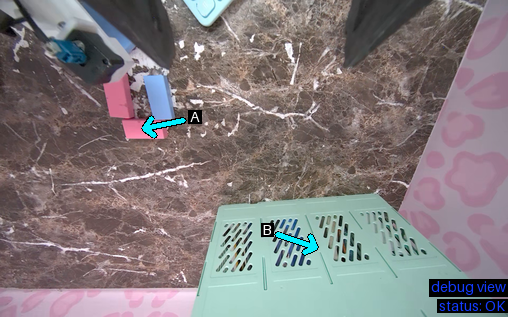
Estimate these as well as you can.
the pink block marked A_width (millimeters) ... 30
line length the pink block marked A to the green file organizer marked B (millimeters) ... 314
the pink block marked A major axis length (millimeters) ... 66
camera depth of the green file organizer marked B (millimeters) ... 260
